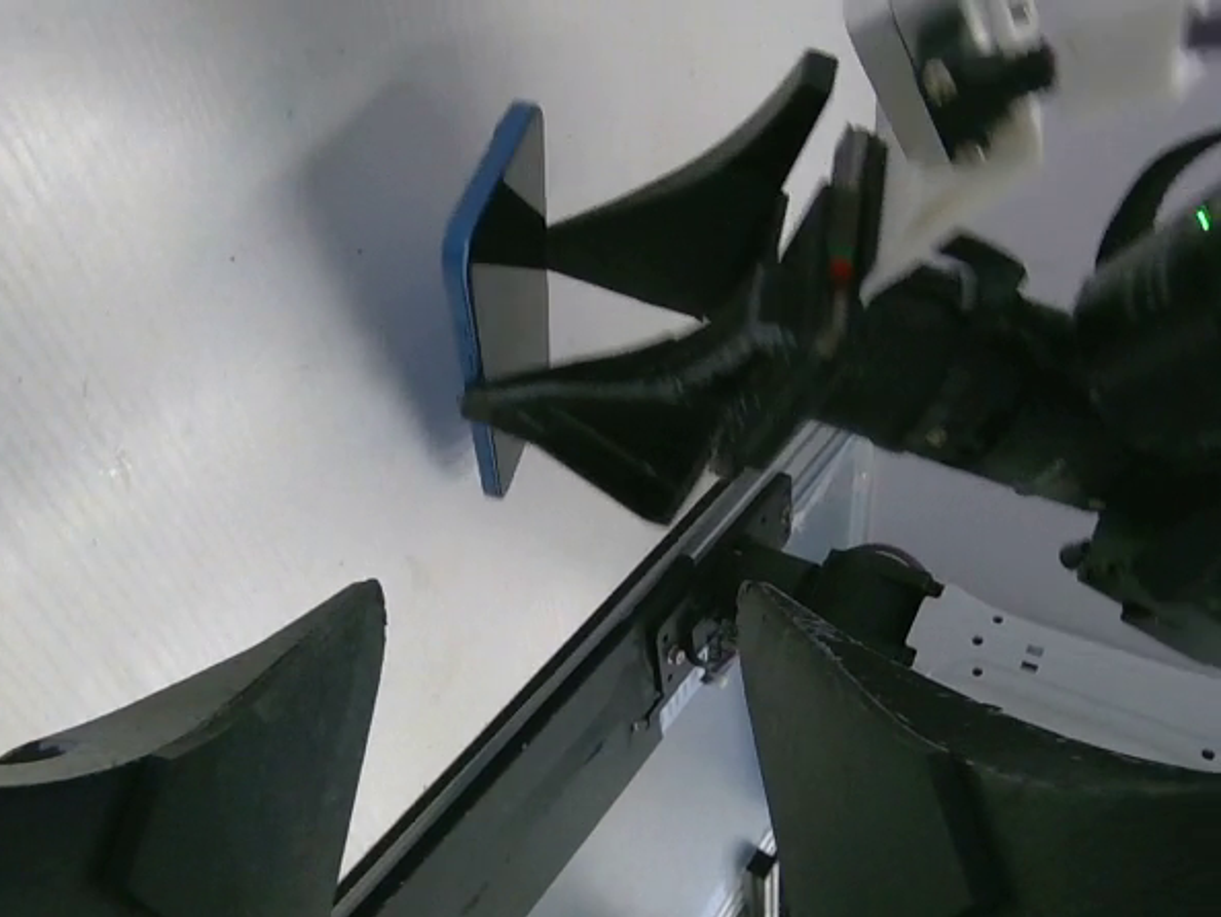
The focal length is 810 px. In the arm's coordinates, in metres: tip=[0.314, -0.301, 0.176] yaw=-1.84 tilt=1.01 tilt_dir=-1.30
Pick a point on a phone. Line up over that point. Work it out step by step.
Phone: at (502, 309)
Spot straight below the gripper: (132, 430)
Error right in the image ≈ 0.098 m
Error up in the image ≈ 0.026 m
Image right, in the arm's axes = (cos(yaw), sin(yaw)) = (cos(-1.84), sin(-1.84)) = (-0.266, -0.964)
Image up, in the arm's axes = (-sin(yaw), cos(yaw)) = (0.964, -0.266)
Move = error right · image right + error up · image up = 0.098 · (-0.266, -0.964) + 0.026 · (0.964, -0.266) = (-0.001, -0.101) m
Target = tip + move = (0.314, -0.301) + (-0.001, -0.101) = (0.313, -0.402) m
Length of the move = √((-0.001)² + (-0.101)²) = 0.101 m
Lined up before the move (within 0.02 m)? 0.101 ≥ 0.02, so no
